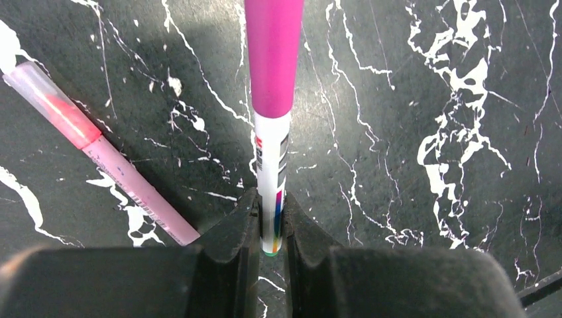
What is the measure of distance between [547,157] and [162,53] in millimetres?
286

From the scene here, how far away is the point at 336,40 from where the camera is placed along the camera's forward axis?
0.151 meters

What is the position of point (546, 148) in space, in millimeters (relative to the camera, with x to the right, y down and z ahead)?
(210, -10, 220)

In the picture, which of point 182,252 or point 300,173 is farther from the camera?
point 300,173

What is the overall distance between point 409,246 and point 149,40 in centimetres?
22.2

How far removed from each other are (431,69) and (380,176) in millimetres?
72

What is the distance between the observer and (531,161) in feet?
0.724

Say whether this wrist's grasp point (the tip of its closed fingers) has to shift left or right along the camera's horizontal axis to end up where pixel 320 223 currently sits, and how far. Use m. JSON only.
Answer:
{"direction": "right", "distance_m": 0.032}

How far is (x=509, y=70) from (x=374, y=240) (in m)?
0.145

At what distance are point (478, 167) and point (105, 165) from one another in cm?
24.1

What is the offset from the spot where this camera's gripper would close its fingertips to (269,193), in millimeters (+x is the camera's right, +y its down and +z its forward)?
(0, -6, -43)

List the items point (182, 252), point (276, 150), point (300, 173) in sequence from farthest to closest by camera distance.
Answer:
point (300, 173) → point (276, 150) → point (182, 252)

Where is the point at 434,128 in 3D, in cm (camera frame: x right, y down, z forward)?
(10.4, -2.2, 18.7)

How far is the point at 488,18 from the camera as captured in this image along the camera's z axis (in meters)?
0.168

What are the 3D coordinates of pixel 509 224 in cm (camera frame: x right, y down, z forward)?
(20.0, 5.4, 24.2)

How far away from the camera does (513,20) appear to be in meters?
0.172

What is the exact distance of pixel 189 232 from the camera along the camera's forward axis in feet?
0.529

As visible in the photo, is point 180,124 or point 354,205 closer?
point 180,124

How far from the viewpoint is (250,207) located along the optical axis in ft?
0.379

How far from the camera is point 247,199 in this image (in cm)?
12.6

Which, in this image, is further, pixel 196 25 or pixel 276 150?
pixel 196 25

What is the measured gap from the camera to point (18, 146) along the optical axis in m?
0.132

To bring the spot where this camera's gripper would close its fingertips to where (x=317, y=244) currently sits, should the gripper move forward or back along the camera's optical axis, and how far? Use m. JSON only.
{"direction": "back", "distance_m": 0.070}

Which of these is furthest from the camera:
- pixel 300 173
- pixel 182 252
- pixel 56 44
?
pixel 300 173

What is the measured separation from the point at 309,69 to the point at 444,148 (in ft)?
0.374

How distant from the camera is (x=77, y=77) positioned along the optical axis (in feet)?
0.421

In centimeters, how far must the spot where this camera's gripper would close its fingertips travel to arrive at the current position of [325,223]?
6.1
